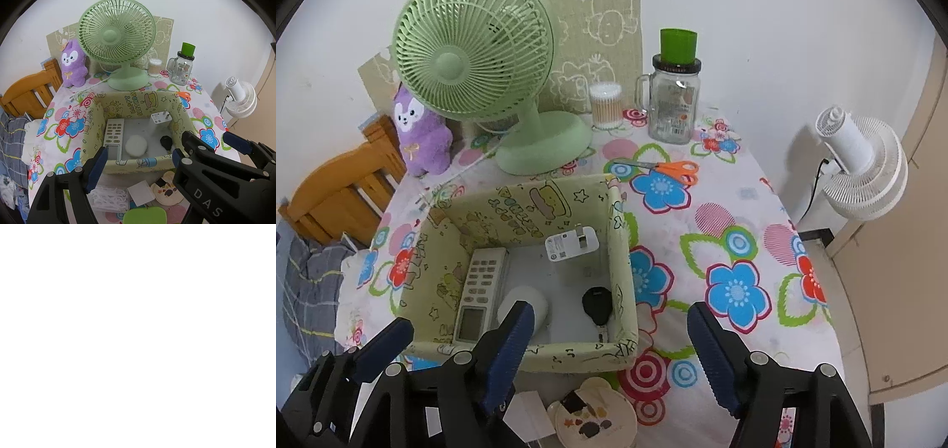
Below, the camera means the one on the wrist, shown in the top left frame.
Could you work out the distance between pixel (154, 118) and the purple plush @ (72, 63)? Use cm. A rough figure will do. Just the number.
40
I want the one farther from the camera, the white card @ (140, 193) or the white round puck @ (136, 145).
white round puck
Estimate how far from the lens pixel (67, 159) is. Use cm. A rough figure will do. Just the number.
23
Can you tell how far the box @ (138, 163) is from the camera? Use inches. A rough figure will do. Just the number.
6
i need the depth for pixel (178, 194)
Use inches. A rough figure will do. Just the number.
7
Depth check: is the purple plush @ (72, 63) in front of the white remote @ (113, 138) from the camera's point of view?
no
